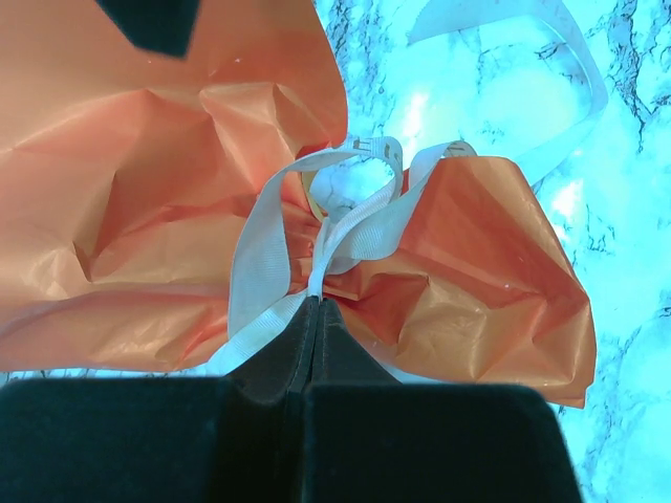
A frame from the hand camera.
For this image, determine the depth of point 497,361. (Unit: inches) 6.0
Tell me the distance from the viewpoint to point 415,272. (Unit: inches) 6.1
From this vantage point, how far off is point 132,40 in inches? 3.8
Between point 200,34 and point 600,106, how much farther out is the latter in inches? 2.5
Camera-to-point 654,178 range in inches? 8.8
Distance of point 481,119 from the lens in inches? 9.7
